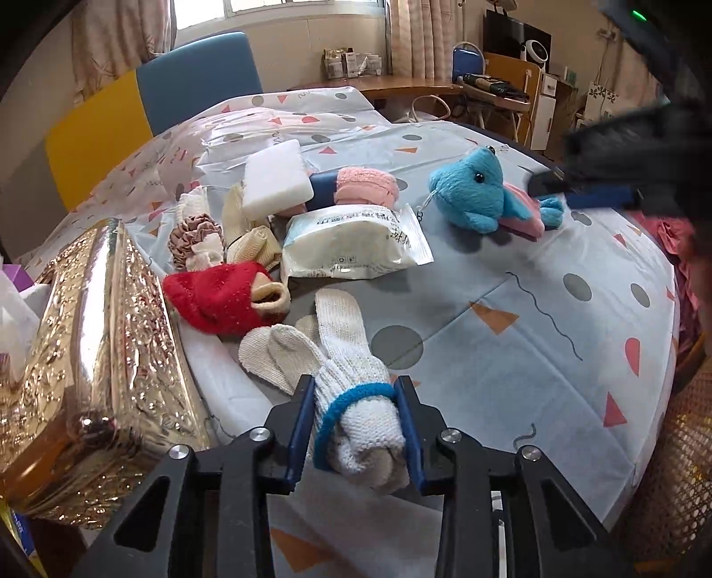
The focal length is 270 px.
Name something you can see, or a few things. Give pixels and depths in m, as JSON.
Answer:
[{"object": "white knit glove", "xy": [356, 400], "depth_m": 0.104}, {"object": "bench", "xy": [512, 365], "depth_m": 0.146}]

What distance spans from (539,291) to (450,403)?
12.0 cm

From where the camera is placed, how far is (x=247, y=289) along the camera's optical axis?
162mm

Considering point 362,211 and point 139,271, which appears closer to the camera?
point 139,271

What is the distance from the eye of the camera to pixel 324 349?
140 mm

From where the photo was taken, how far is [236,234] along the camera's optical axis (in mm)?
217

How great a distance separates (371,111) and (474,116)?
110.6 centimetres

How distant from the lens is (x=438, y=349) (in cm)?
15.9

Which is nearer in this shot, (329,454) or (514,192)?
(329,454)

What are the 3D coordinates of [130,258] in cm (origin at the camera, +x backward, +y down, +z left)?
(-12.8, -3.3, 14.1)

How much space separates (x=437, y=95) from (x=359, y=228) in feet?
3.125

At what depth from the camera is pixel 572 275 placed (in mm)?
184

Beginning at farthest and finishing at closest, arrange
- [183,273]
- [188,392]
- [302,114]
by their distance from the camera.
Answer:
[302,114]
[183,273]
[188,392]

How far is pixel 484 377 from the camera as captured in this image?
144 mm

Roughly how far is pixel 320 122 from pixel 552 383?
0.510 m

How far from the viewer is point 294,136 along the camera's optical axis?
35.8 centimetres

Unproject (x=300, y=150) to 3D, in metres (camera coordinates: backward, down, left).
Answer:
(-0.226, -0.154, 0.051)

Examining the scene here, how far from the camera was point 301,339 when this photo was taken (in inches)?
5.48
